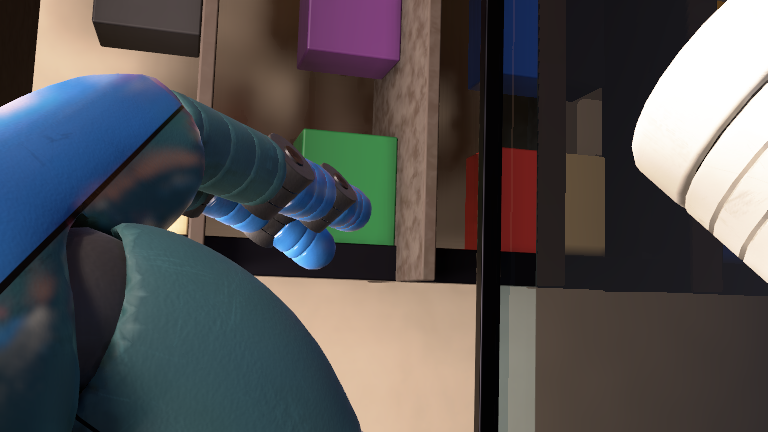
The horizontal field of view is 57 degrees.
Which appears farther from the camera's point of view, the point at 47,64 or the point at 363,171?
the point at 47,64

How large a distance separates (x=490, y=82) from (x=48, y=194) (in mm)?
886

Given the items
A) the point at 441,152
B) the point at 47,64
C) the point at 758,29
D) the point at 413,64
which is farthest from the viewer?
the point at 441,152

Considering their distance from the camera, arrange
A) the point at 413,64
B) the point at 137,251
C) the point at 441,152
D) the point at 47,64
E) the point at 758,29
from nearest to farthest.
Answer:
the point at 137,251, the point at 758,29, the point at 413,64, the point at 47,64, the point at 441,152

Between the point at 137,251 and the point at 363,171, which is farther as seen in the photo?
the point at 363,171

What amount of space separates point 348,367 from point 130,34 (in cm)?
117.8

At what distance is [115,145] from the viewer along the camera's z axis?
0.101 metres

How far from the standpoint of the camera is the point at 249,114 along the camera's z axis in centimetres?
218.8

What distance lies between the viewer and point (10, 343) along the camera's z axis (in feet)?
0.211

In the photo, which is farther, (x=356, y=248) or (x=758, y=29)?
(x=356, y=248)

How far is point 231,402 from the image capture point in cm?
8.4

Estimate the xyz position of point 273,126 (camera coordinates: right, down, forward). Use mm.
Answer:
(-346, -280, 2205)

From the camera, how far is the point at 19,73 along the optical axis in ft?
4.960

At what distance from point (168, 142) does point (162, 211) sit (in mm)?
12

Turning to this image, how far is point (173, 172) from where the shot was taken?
0.366ft

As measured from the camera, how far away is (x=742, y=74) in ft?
0.497

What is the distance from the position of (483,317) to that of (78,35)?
169.7 cm

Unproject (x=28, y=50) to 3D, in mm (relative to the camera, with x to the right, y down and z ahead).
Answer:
(-797, -371, 1578)

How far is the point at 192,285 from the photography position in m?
0.084

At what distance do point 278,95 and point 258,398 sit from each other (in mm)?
2194

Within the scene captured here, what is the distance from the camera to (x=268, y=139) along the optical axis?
0.166 metres

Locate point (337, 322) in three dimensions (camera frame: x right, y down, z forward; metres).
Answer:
(-0.145, 0.332, 2.197)

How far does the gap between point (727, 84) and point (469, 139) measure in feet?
7.386
